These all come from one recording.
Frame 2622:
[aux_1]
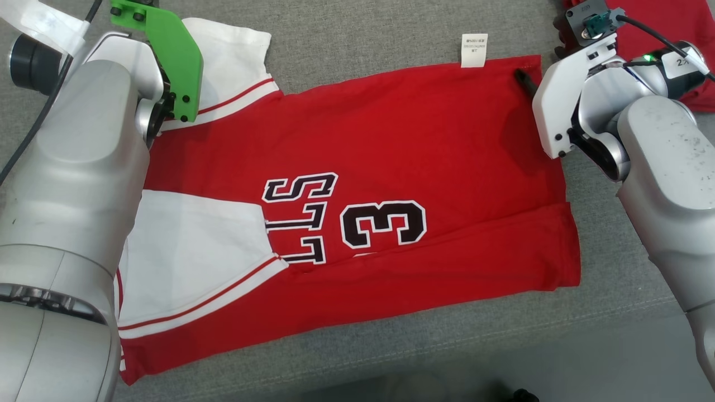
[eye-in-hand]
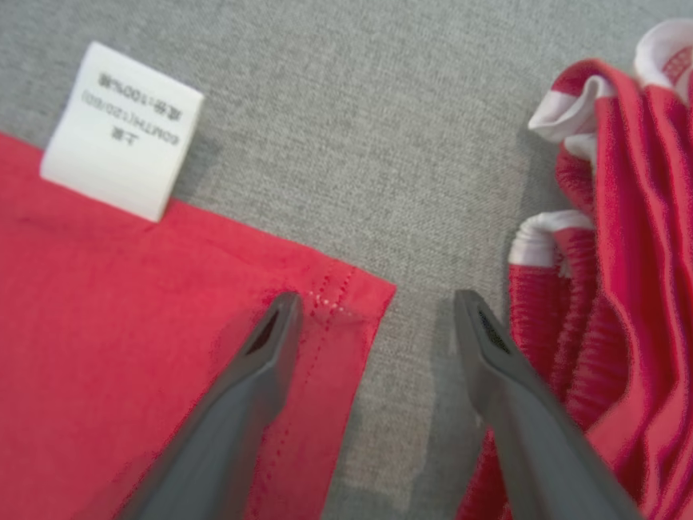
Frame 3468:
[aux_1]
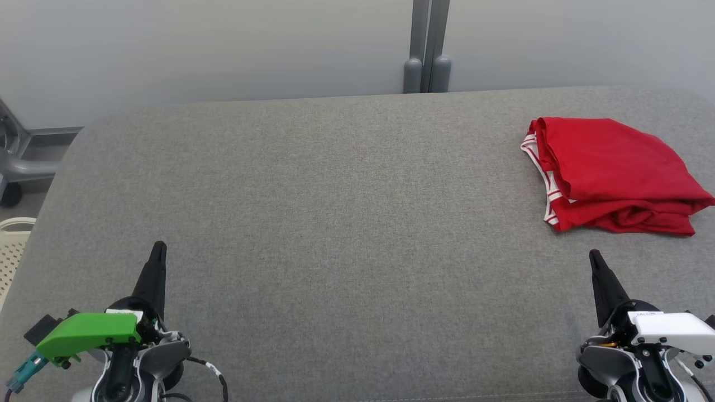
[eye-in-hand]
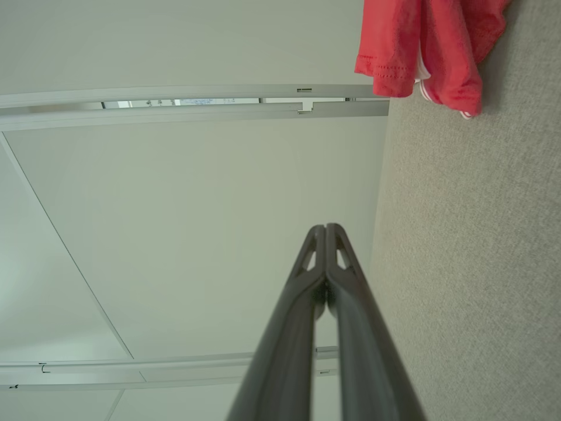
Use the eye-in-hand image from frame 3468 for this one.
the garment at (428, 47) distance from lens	0.171 m
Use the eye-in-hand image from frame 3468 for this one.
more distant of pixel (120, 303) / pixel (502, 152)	pixel (120, 303)
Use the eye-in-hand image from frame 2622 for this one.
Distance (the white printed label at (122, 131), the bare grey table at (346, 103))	0.060 m
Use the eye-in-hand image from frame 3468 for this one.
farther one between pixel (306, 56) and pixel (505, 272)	pixel (306, 56)
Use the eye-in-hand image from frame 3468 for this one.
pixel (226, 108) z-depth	0.725 m
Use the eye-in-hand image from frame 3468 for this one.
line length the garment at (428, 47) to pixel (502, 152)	0.082 m
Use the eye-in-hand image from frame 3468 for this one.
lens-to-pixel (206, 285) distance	1.049 m
